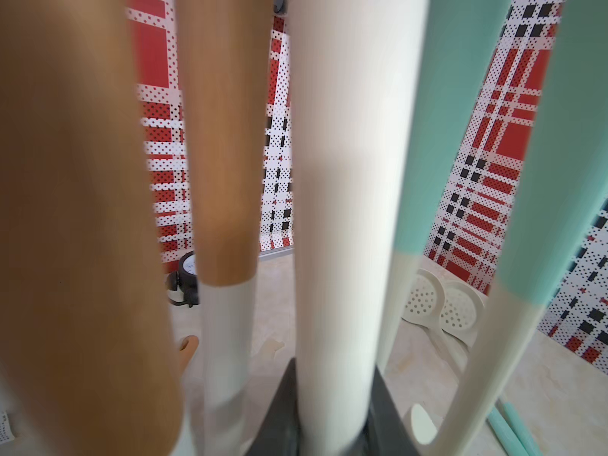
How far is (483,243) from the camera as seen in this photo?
0.648m

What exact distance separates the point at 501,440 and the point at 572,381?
23.5 cm

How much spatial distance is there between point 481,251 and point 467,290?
0.220m

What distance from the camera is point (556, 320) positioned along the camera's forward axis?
54.1 centimetres

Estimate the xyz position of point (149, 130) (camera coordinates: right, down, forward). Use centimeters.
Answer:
(-23.8, -14.2, 42.4)

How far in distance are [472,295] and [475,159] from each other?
350 millimetres

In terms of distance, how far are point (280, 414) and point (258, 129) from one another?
0.230ft

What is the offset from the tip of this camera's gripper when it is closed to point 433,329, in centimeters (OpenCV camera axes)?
(24.0, 13.3, 37.6)

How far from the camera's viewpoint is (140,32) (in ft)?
1.188

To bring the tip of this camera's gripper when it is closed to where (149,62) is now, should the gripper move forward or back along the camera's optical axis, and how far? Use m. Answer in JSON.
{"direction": "forward", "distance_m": 0.287}

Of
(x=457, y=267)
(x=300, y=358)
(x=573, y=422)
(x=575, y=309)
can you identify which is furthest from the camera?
(x=457, y=267)

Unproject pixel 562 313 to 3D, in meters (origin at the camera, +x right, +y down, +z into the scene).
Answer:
(0.591, 0.184, 0.530)

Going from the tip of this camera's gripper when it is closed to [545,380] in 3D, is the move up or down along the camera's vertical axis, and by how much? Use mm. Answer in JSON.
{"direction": "down", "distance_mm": 200}

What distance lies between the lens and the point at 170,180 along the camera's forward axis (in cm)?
47.7

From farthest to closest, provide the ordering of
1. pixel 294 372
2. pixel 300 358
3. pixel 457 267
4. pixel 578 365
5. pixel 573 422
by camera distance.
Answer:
pixel 457 267 → pixel 578 365 → pixel 573 422 → pixel 294 372 → pixel 300 358

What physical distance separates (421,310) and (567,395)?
0.835 feet

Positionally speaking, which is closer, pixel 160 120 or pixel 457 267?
pixel 160 120

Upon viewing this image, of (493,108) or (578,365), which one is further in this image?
(493,108)

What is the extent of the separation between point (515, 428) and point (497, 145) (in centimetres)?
55.8

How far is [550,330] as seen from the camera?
553 mm

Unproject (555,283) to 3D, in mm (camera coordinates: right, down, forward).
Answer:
(84, 17, 78)

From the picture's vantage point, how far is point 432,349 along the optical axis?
1.419 feet

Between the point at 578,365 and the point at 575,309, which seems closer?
the point at 578,365

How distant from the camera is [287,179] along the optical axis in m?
0.608

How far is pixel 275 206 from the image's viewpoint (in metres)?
0.627

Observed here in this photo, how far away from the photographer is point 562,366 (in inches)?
17.14

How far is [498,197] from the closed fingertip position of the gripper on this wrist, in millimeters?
715
